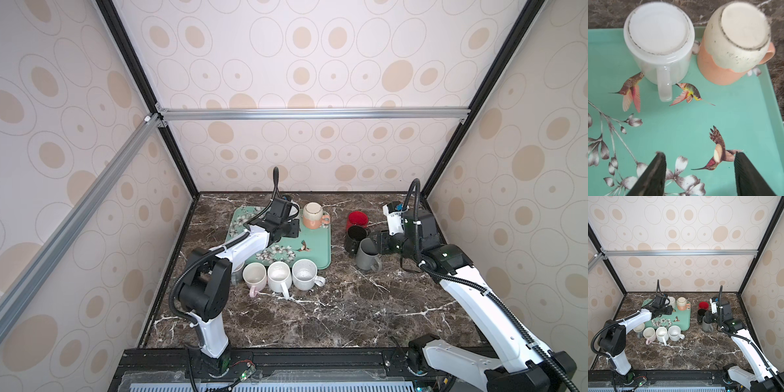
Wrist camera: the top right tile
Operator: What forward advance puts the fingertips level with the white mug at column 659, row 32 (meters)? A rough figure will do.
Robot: around 0.10 m
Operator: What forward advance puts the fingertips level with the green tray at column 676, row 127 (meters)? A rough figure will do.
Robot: around 0.10 m
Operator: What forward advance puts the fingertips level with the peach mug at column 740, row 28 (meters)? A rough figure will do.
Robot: around 0.11 m
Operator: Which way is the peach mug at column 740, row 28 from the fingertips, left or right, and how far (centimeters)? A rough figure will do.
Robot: right: 5 cm
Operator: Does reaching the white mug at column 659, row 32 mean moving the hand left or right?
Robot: left
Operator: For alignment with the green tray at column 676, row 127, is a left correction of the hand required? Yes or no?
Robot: yes
